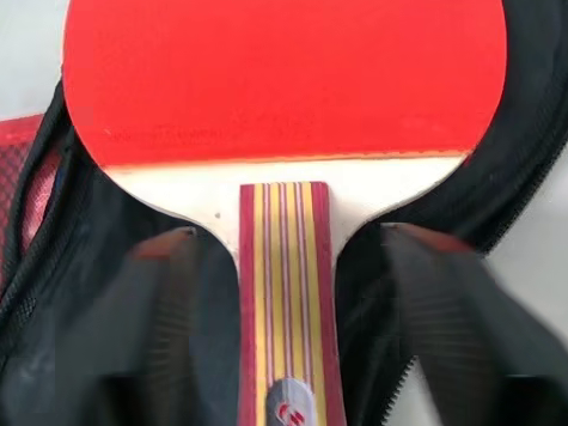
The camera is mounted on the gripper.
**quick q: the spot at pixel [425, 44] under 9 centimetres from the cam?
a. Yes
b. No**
b. No

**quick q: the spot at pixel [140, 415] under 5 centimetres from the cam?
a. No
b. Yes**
a. No

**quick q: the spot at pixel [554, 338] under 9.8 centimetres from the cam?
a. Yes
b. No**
a. Yes

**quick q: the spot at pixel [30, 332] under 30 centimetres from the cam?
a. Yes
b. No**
a. Yes

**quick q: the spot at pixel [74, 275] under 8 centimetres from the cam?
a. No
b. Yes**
a. No

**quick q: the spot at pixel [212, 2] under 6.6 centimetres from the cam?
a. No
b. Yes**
a. No

